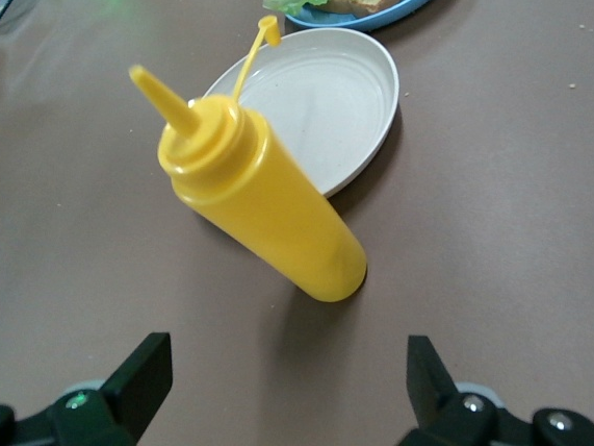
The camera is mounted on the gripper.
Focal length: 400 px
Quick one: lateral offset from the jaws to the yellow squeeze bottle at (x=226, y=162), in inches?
Best guess: 0.9 in to the left.
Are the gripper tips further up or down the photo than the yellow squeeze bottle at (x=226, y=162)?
In the photo, the gripper tips appear further down.
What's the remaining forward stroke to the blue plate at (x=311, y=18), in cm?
Close to 27.1 cm.
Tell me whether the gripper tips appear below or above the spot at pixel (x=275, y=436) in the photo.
In the photo, the gripper tips are above the spot at pixel (x=275, y=436).
